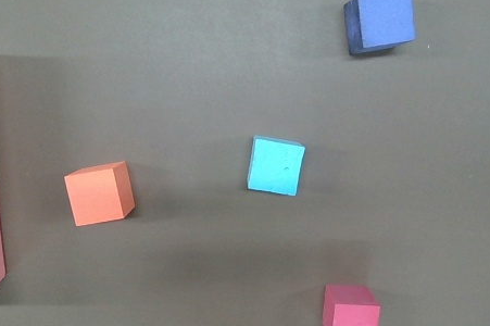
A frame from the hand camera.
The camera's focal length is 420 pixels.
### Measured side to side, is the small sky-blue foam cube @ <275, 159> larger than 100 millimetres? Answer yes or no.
No

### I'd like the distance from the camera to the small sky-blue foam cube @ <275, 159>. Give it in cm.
About 49.2 centimetres

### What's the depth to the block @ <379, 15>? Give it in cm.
About 45.8 centimetres

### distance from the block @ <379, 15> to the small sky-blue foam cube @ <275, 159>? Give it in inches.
About 7.6 inches

